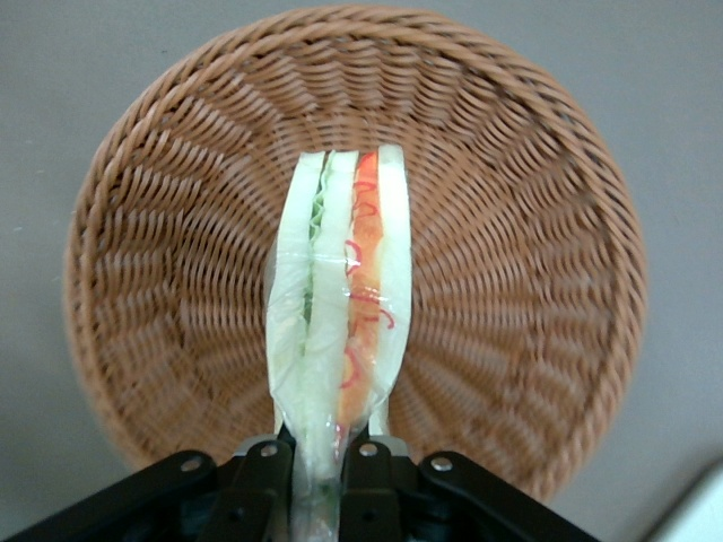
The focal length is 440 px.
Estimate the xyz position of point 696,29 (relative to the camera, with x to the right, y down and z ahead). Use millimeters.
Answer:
(189, -141, 250)

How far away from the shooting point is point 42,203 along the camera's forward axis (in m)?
0.263

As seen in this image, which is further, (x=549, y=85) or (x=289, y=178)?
(x=289, y=178)

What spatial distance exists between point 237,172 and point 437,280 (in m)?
0.131

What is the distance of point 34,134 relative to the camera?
0.256m

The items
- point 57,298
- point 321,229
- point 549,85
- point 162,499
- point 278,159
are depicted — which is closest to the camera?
point 162,499

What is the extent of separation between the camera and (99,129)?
0.255m

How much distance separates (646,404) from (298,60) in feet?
0.988

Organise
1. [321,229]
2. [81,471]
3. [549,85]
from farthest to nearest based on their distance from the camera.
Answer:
[81,471] → [549,85] → [321,229]

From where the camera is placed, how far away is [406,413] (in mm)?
276

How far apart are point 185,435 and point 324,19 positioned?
23.2cm

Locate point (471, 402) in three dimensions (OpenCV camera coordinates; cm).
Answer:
(6.7, 7.9, 27.4)

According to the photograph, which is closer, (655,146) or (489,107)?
(489,107)

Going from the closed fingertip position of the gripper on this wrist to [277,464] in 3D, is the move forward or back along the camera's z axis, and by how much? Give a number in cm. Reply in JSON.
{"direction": "back", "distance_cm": 5.2}

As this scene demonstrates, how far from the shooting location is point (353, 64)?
0.705 feet

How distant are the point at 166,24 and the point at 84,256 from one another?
13.9 cm

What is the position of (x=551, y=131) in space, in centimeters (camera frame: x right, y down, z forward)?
(8.9, -6.9, 20.7)

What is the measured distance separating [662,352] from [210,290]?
0.952ft

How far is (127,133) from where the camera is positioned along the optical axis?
20.5 cm

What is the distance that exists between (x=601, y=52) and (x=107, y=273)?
29.9cm

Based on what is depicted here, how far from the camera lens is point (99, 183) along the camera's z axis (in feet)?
0.678

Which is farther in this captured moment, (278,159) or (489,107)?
(278,159)

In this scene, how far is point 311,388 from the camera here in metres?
0.136

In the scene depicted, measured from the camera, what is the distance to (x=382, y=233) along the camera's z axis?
6.06 inches

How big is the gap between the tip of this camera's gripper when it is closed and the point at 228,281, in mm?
129

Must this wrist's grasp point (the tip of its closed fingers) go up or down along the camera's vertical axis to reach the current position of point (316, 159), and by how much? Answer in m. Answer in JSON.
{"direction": "up", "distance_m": 0.098}

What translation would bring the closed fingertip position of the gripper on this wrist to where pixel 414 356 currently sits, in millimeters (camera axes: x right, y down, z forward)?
(42, -4, 106)
